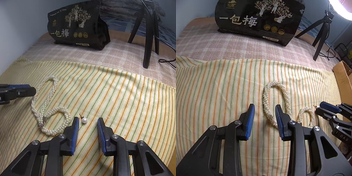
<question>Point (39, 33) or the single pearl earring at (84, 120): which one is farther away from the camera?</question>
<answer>I'd go with point (39, 33).</answer>
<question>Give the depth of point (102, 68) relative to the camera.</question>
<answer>About 178 mm.</answer>
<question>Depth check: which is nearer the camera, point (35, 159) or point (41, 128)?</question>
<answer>Point (35, 159) is nearer the lens.</answer>
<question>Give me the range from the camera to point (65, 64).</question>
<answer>213 mm.</answer>
